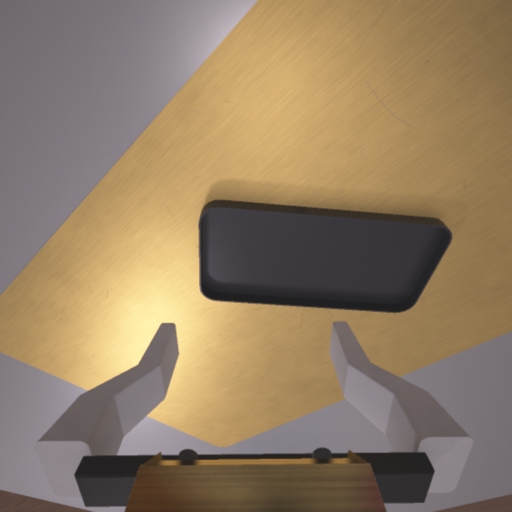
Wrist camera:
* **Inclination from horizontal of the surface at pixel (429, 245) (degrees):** 0
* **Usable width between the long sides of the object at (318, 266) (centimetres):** 9.4
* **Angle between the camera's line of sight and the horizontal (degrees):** 52
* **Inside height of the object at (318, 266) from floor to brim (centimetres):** 1.0
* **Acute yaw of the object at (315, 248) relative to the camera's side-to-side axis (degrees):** 5
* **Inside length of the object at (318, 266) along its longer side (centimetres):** 19.3
